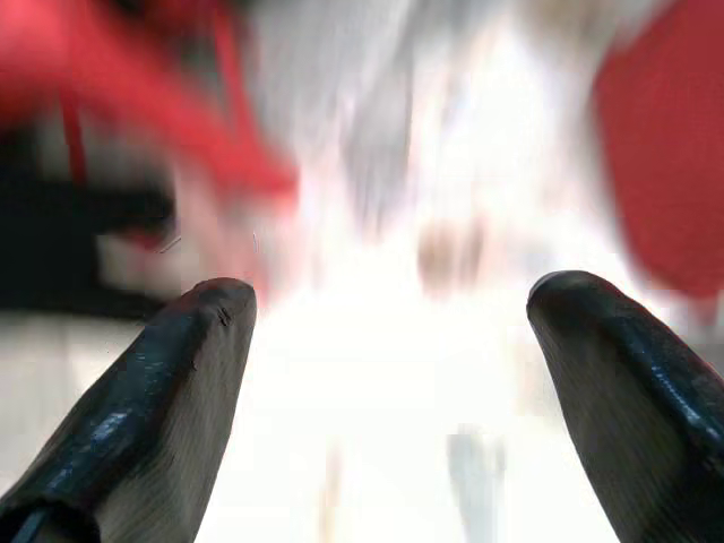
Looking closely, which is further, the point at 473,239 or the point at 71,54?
the point at 473,239

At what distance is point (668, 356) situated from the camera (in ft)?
0.21

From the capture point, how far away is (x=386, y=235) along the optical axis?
68.3 centimetres

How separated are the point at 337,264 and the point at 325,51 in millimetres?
354

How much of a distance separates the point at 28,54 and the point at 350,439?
57.1cm

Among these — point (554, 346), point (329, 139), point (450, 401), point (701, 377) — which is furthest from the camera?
point (329, 139)

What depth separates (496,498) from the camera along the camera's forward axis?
60.4 centimetres

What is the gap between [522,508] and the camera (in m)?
0.59

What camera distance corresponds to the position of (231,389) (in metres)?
0.09

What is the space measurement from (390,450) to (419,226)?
0.32 meters

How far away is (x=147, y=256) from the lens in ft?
2.62

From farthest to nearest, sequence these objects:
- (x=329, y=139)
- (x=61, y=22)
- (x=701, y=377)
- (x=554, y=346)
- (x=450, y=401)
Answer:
(x=329, y=139)
(x=450, y=401)
(x=61, y=22)
(x=554, y=346)
(x=701, y=377)

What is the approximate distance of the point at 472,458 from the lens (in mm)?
616

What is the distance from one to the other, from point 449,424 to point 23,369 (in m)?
0.76

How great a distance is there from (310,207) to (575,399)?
0.66m

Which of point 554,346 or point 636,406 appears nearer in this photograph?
point 636,406

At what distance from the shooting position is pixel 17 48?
0.38m

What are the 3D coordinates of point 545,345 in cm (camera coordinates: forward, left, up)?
(9.6, -3.7, -1.6)

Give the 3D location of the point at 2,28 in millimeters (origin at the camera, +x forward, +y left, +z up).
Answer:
(372, 296, 195)

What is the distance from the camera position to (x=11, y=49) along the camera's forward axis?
38.1 centimetres

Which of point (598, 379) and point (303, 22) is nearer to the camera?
point (598, 379)

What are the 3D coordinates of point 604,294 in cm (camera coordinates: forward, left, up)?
(8.2, -4.2, -0.4)

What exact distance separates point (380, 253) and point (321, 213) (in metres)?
0.12
